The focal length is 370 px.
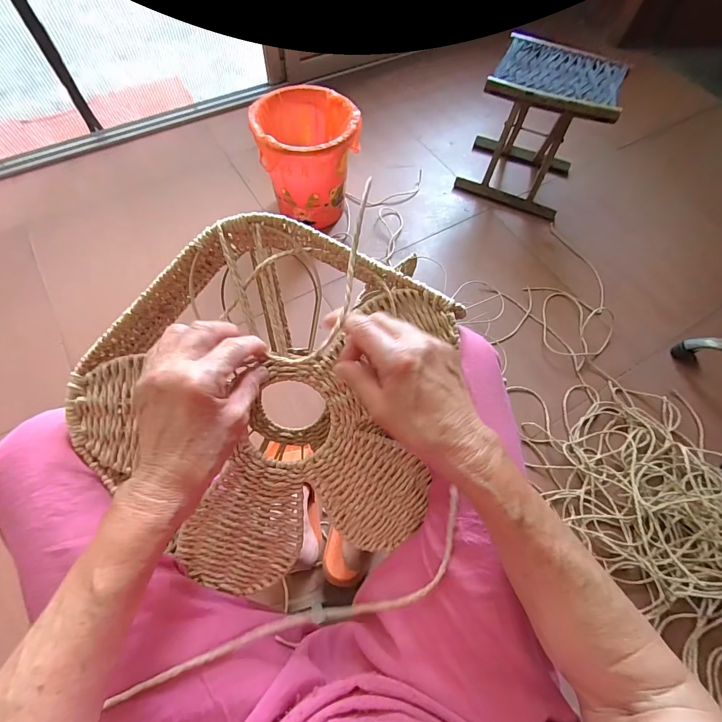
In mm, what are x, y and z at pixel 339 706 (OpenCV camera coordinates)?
(-17, 277, 298)

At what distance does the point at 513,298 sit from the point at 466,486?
819 mm

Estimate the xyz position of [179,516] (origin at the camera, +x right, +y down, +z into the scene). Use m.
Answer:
(-0.121, 0.103, 0.246)

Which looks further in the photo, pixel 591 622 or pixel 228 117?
pixel 228 117

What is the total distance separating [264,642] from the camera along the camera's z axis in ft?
1.107

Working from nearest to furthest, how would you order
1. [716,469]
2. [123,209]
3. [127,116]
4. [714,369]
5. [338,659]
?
[338,659] → [716,469] → [714,369] → [123,209] → [127,116]

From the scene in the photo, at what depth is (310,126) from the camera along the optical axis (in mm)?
981

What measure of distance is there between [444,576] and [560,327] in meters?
0.796

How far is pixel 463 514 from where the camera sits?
1.083 ft

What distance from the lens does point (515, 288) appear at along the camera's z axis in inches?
38.28

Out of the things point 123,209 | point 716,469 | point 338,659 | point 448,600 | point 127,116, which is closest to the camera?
point 448,600

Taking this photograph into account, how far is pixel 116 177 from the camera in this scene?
1118mm

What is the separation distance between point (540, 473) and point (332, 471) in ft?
2.017

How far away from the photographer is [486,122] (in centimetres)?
124.2

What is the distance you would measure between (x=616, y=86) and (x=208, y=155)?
1.093 meters

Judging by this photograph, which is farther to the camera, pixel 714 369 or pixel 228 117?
pixel 228 117

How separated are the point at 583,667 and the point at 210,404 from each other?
1.043 ft

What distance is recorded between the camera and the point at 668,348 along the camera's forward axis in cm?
88.9

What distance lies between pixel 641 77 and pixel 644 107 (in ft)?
0.394

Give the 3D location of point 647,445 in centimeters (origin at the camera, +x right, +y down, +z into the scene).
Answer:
(59.5, 17.6, 77.0)

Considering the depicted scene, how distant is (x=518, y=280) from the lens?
0.974 m

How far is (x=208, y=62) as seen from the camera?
4.902 ft
